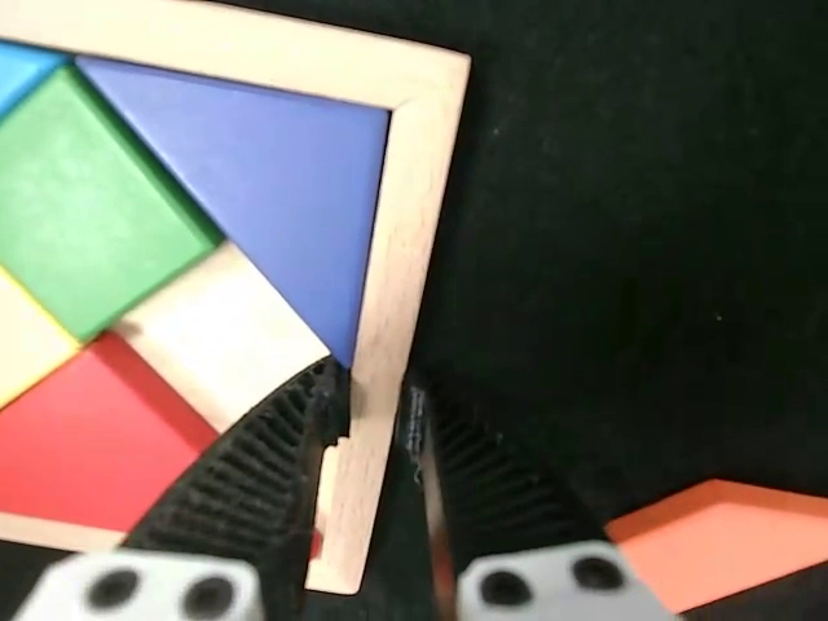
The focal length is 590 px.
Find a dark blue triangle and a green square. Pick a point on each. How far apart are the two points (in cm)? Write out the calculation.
Dark blue triangle: at (272, 174), depth ≈ 10.1 cm
Green square: at (83, 220), depth ≈ 10.4 cm
Gap in the image plane ≈ 3.5 cm
Depth gap = 10.4 − 10.1 = 0.3 cm
Total distance = √(gap in the image plane² + depth gap²) = √(3.5² + 0.3²) = 3.5 cm
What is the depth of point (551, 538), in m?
0.084
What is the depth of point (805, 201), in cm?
9.7
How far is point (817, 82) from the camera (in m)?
0.089
